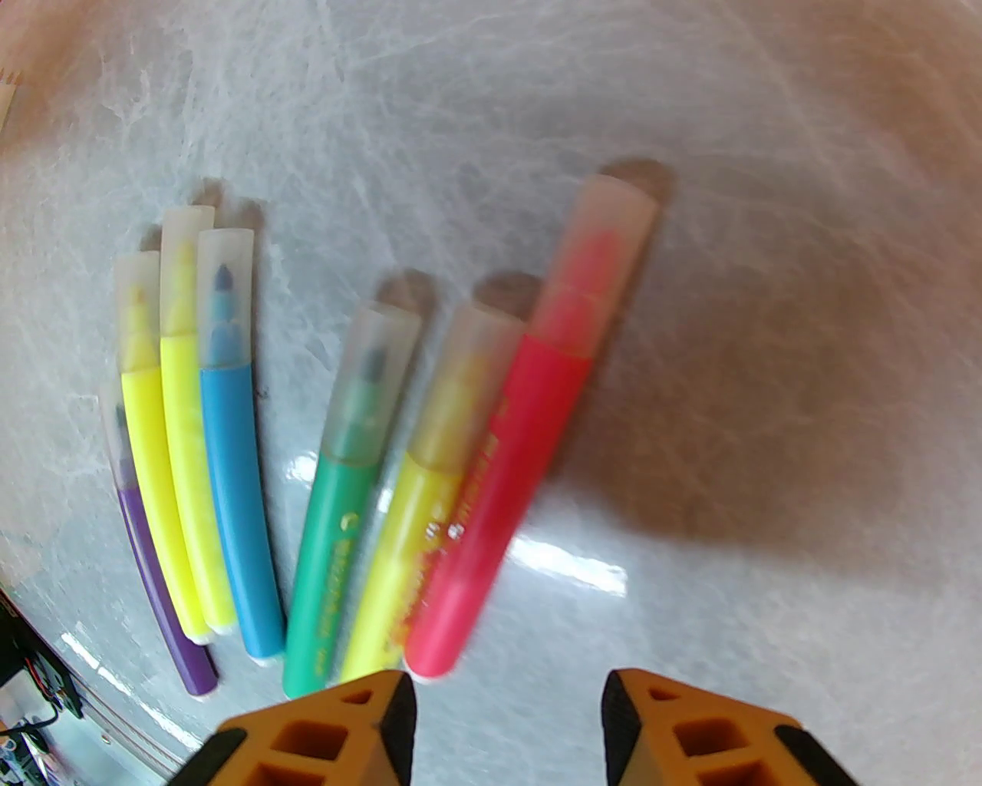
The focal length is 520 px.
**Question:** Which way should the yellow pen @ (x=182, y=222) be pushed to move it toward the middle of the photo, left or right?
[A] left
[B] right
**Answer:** [B]

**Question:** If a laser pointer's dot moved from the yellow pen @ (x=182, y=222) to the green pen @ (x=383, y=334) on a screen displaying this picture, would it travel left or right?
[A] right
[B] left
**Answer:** [A]

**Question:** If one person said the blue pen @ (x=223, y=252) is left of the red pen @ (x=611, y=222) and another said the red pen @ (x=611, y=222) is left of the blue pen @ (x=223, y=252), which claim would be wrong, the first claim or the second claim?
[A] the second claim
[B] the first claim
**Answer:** [A]

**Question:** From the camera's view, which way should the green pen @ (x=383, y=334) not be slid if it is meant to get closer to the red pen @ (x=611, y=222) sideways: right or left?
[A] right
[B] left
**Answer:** [B]

